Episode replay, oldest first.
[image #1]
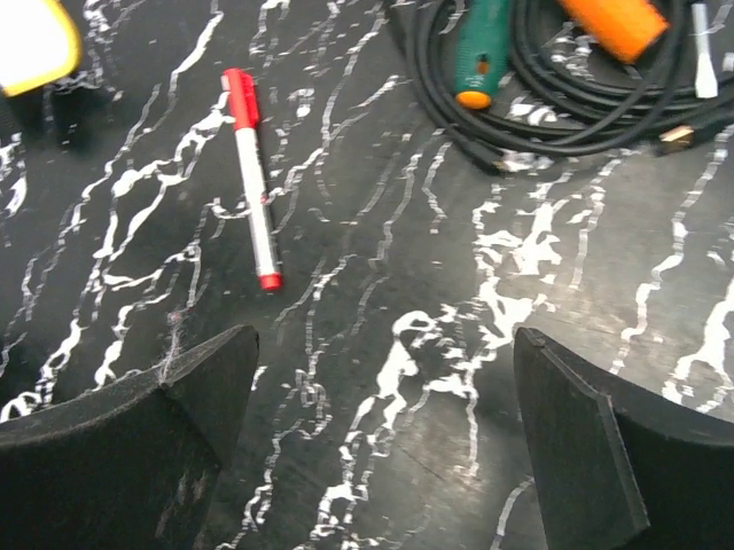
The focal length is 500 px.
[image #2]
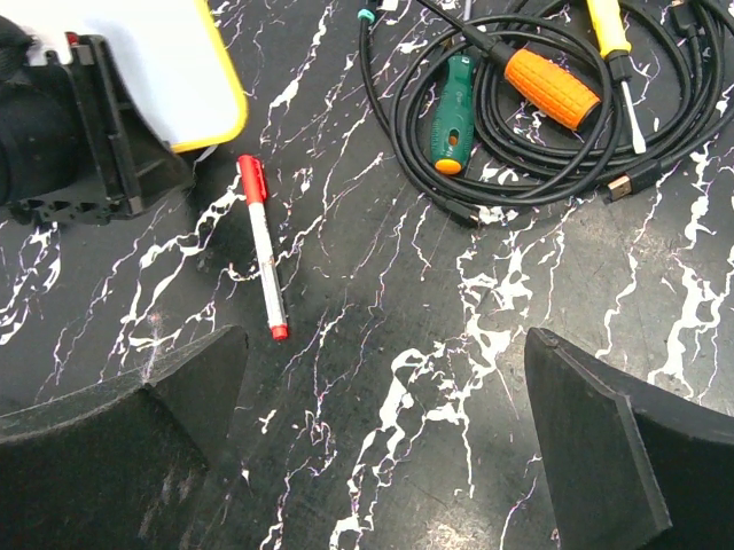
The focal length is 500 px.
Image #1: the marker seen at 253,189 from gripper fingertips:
0.183m.
